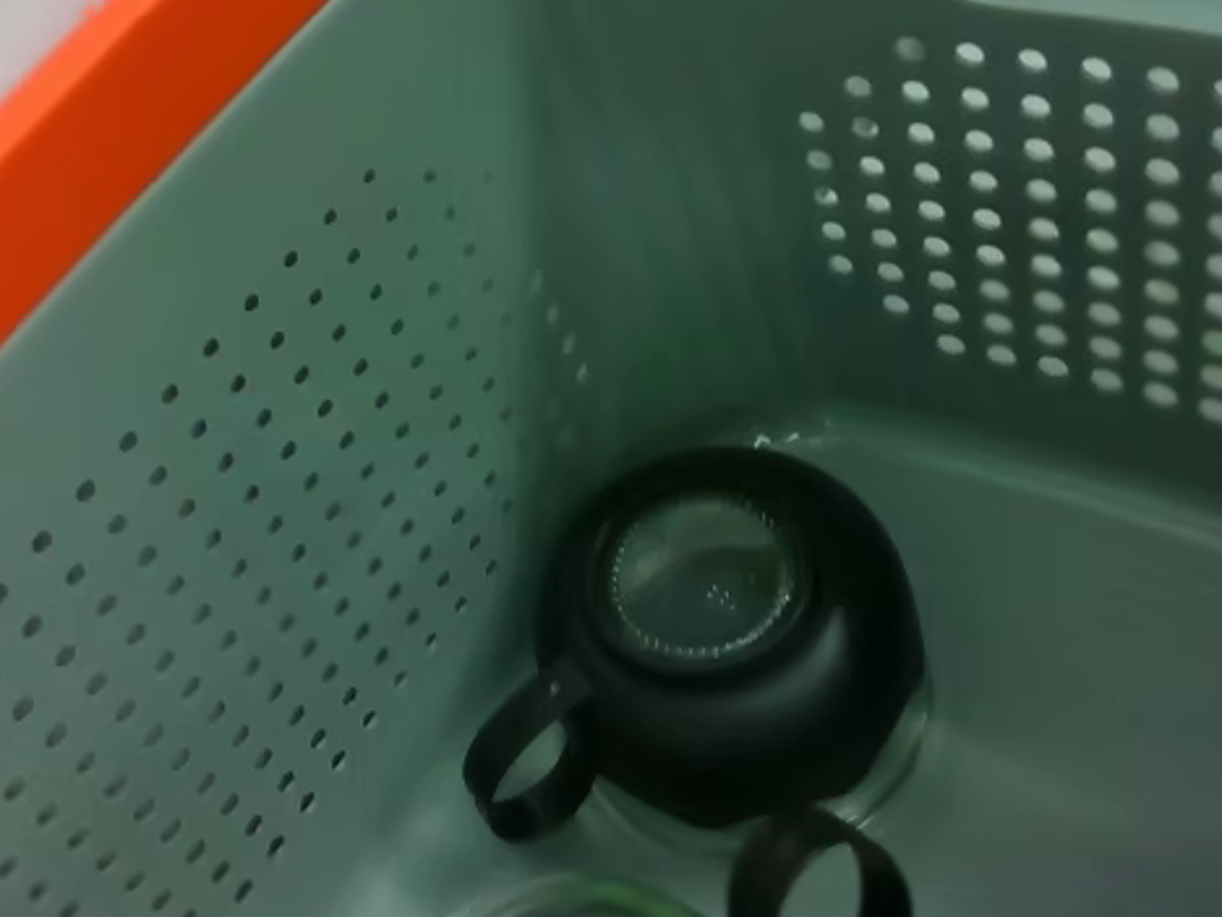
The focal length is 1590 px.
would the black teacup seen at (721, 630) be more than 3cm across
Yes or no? yes
